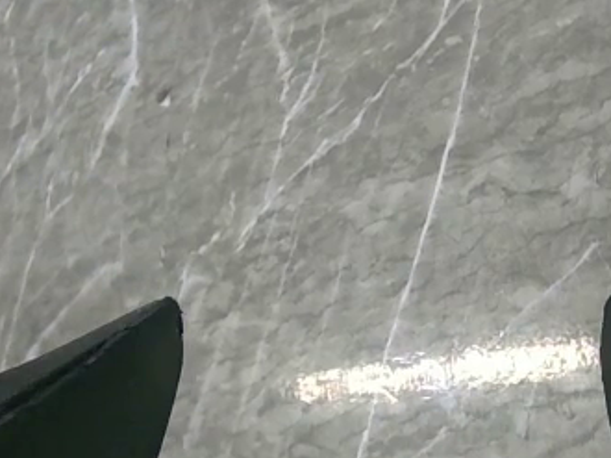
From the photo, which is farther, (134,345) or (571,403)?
(571,403)

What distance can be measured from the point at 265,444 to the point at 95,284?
0.558 ft

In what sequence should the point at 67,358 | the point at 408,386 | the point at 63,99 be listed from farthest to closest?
the point at 63,99
the point at 408,386
the point at 67,358

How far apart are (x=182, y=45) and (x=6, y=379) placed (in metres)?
0.410

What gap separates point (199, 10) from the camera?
1.613 ft

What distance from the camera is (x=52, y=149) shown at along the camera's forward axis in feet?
1.785

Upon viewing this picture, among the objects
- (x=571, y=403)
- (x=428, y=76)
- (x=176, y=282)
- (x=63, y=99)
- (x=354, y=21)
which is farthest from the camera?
(x=63, y=99)

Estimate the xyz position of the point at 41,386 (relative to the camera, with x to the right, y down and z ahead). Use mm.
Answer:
(-35, 21, 104)

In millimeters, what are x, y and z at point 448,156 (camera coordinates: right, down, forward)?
(71, -36, 355)

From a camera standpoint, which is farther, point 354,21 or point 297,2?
point 297,2

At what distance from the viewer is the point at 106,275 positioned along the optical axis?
47.7cm

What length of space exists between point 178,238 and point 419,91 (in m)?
0.170

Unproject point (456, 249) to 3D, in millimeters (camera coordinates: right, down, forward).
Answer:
(72, 10, 340)

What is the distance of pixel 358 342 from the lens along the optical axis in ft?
1.175

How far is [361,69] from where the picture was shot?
401 millimetres

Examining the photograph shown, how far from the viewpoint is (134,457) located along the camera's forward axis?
13.0 centimetres

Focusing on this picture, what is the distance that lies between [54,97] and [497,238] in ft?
1.205

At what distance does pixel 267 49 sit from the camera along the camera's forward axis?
446 millimetres

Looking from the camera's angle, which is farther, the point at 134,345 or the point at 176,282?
the point at 176,282

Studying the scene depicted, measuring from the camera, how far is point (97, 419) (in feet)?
0.382

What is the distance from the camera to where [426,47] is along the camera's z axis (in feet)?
1.243

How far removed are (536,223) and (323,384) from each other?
0.432ft

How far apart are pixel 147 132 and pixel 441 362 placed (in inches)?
10.23
